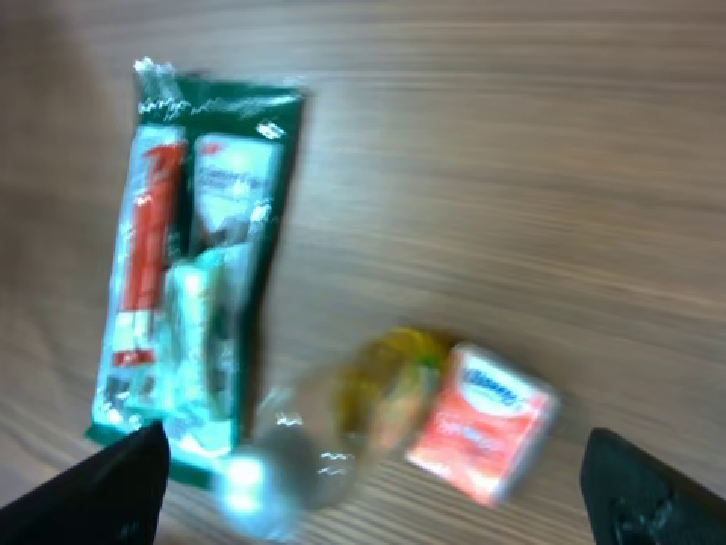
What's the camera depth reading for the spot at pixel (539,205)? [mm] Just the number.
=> 267
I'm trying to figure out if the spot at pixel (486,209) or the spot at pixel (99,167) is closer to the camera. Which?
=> spot at pixel (486,209)
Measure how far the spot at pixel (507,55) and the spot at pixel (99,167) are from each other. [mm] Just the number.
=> 326
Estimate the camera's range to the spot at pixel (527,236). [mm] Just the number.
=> 270
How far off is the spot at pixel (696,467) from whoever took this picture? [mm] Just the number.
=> 244
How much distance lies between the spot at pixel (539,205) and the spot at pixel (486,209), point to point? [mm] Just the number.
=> 29
